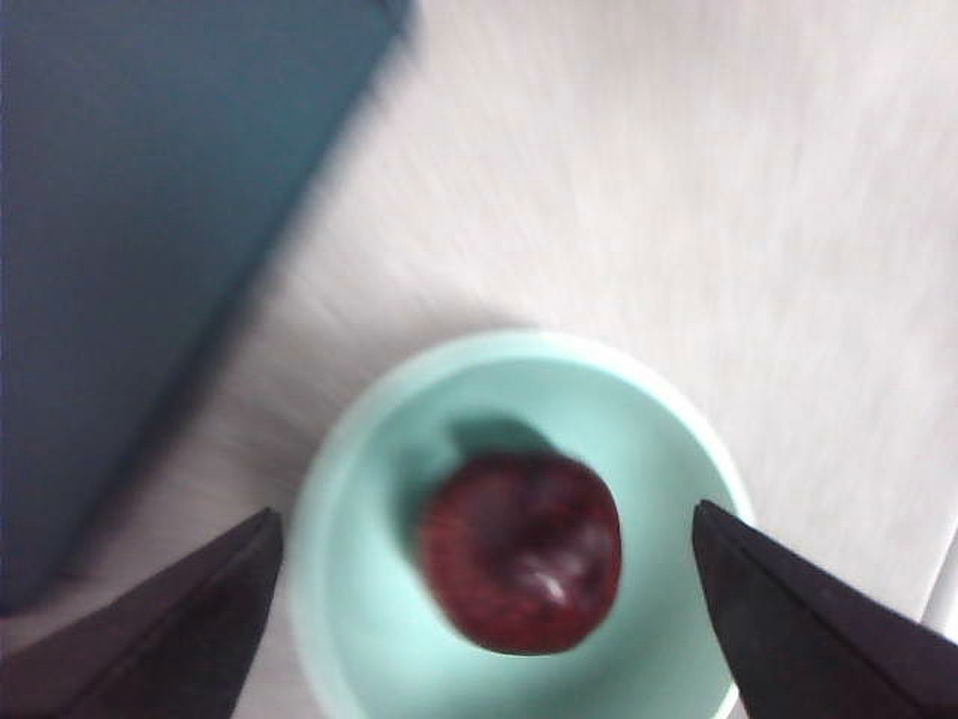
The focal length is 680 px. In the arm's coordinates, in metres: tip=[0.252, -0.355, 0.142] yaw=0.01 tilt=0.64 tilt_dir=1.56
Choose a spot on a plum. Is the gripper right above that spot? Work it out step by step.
Plum: pixel (520, 553)
Where the gripper would land: (492, 535)
Error right in the image ≈ 0.007 m
Error up in the image ≈ -0.005 m
Image right, in the arm's axes = (cos(yaw), sin(yaw)) = (cos(0.01), sin(0.01)) = (1.000, 0.010)
Image up, in the arm's axes = (-sin(yaw), cos(yaw)) = (-0.010, 1.000)
Move = error right · image right + error up · image up = 0.007 · (1.000, 0.010) + (-0.005) · (-0.010, 1.000) = (0.007, -0.005) m
Target = tip + move = (0.252, -0.355) + (0.007, -0.005) = (0.259, -0.360) m
Length of the move = √(0.007² + (-0.005)²) = 0.009 m
Lined up (within 0.02 m)? 0.009 < 0.02, so yes
